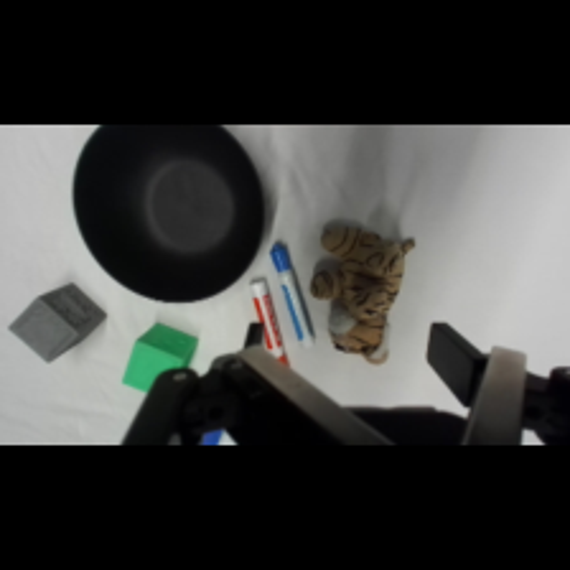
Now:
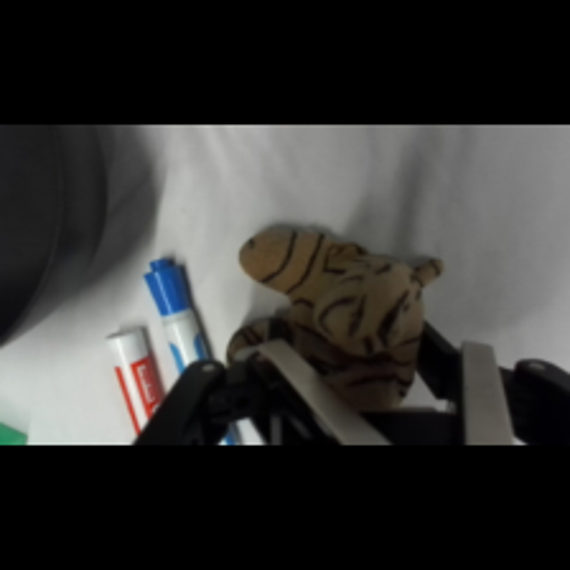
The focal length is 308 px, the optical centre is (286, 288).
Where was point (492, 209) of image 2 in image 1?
[439, 214]
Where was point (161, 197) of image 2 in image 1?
[275, 211]
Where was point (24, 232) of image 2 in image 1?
[203, 231]
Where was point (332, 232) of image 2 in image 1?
[363, 226]
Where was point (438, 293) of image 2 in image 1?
[414, 256]
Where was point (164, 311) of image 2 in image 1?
[279, 270]
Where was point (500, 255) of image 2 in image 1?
[443, 237]
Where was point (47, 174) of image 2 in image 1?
[216, 201]
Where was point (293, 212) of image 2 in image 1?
[343, 218]
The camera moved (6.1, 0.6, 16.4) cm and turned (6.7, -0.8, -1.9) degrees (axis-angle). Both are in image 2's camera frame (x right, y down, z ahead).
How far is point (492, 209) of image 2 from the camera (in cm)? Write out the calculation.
Match in image 1: (439, 214)
Lens distortion: small
With the camera's turn undone = (439, 214) rotated by (-6.7, 0.8, 1.9) degrees = (443, 256)
Shift in x = 443 - 492 = -49 px
Pixels from centre = 443 - 286 = 157 px
Depth = (focal length * move right - pixels from centre * move ahead) / shift = (308 * 6.1 - 157 * 16.4) / (-49) = (1878.8 - 2574.8) / (-49) = -696 / (-49) = 14.2 cm
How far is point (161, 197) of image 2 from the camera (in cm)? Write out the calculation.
Match in image 1: (275, 211)
Lens distortion: small
With the camera's turn undone = (275, 211) rotated by (-6.7, 0.8, 1.9) degrees = (281, 248)
Shift in x = 281 - 161 = 120 px
Pixels from centre = 281 - 286 = -5 px
Depth = (focal length * move right - pixels from centre * move ahead) / shift = (308 * 6.1 - (-5) * 16.4) / 120 = (1878.8 - (-82)) / 120 = 1960.8 / 120 = 16.3 cm
